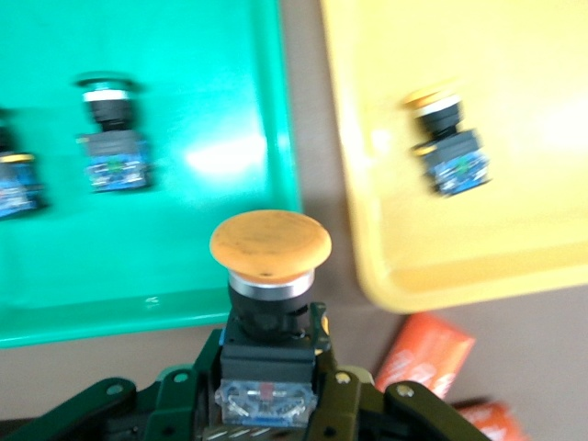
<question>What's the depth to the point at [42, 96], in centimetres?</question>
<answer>25.8 centimetres</answer>
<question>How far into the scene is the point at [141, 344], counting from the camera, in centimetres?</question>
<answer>28.2 centimetres</answer>
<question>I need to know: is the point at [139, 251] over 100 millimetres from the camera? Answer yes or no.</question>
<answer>yes</answer>
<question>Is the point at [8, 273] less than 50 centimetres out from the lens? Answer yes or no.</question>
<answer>yes</answer>
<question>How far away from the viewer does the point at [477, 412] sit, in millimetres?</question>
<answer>288 millimetres</answer>
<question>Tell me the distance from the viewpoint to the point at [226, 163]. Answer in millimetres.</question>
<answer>269 millimetres</answer>
